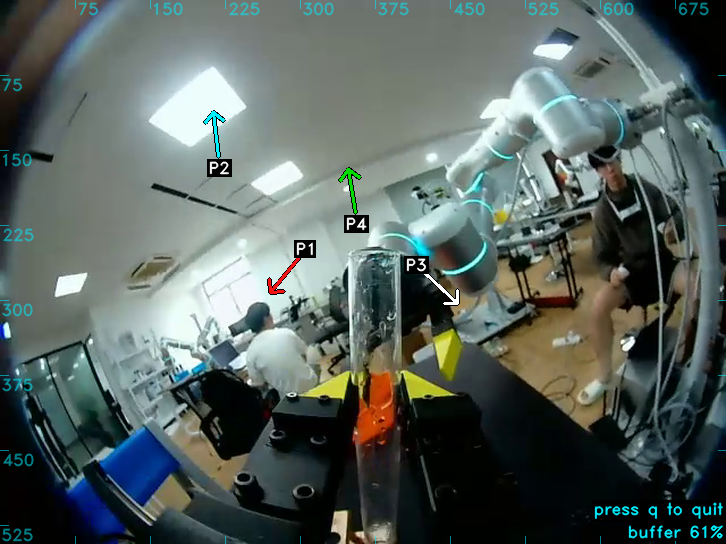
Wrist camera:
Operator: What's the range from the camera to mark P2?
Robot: 1.12m
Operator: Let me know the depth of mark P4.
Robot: 3.54m
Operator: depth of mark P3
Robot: 3.48m
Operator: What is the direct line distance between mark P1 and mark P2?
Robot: 4.17m
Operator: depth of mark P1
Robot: 4.88m
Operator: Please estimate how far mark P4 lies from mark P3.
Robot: 2.70m
